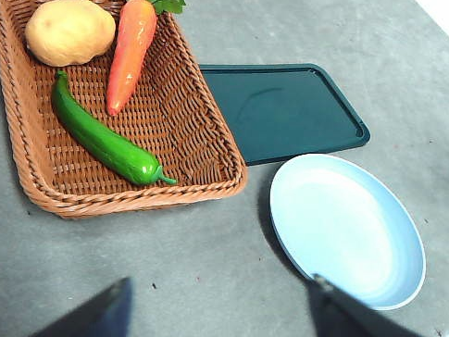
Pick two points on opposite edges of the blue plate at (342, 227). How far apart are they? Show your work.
True size ≈ 19.3 cm
Edges: (270, 192), (425, 265)
Size in the image = √((425 − 270)² + (265 − 192)²) = 171 px
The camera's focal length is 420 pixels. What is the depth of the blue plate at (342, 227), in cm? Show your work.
Distance = focal length × true size / size in the image = 420 × 19.3 / 171 = 47.4 cm
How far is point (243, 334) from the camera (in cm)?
36.8
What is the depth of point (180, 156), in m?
0.44
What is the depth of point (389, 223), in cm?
51.7
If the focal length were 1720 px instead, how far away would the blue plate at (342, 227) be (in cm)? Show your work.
Distance = focal length × true size / size in the image = 1720 × 19.3 / 171 = 194.1 cm
